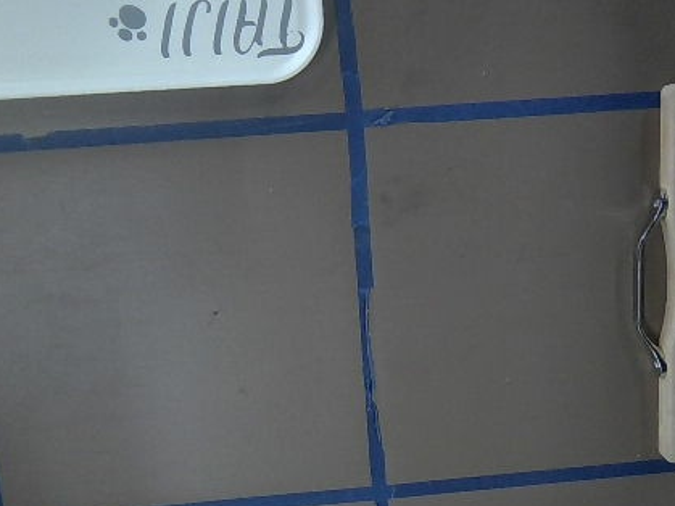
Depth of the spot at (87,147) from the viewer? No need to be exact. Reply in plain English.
Around 45 centimetres.
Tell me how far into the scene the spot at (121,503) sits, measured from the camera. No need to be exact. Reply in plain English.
Looks like 48 centimetres.
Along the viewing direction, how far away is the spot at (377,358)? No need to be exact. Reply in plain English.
It's roughly 47 centimetres from the lens.
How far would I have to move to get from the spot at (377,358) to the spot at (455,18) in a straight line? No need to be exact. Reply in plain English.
That's roughly 21 centimetres.
